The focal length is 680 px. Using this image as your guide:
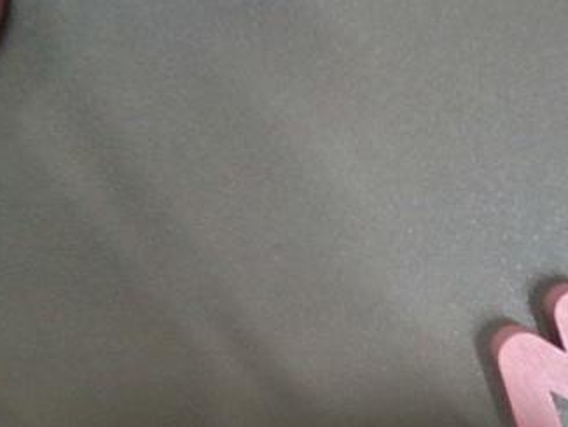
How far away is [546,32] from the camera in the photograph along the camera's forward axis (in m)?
0.13

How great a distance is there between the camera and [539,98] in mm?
133

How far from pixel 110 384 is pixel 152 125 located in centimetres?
5.5

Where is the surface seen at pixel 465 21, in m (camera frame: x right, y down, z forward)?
(0.036, -0.038, 0.134)

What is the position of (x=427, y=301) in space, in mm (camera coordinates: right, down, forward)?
(30, 18, 137)

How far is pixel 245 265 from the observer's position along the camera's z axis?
5.52 inches

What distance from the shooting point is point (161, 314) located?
0.466 ft

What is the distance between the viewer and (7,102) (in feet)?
0.47

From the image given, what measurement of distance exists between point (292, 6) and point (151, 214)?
5.1cm

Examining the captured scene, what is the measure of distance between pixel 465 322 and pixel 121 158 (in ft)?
0.26

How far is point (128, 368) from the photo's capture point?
0.14 metres

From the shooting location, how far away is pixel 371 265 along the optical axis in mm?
138

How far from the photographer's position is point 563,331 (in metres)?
0.13

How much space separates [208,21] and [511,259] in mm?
78

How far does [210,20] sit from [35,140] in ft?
0.14

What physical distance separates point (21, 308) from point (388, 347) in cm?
7.7

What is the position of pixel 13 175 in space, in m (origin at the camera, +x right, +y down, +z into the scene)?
(-0.055, -0.007, 0.144)

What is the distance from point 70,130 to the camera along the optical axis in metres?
0.14
